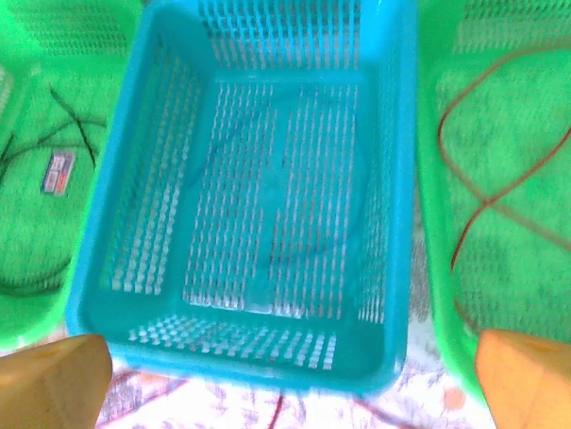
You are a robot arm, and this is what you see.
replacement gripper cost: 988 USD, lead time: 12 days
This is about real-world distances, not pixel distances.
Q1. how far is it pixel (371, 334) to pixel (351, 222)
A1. roughly 12.4 cm

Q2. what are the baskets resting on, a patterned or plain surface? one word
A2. Patterned

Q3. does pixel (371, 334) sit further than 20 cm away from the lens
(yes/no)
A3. yes

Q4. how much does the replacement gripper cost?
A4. 988 USD

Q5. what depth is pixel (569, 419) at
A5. roughly 6.5 cm

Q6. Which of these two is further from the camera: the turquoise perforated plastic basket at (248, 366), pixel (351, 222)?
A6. pixel (351, 222)

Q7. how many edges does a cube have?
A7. 12 edges

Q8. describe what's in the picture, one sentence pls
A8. A blue perforated plastic basket sits between two green ones holding dark and red cables, with two orange gripper fingers at the lower corners.

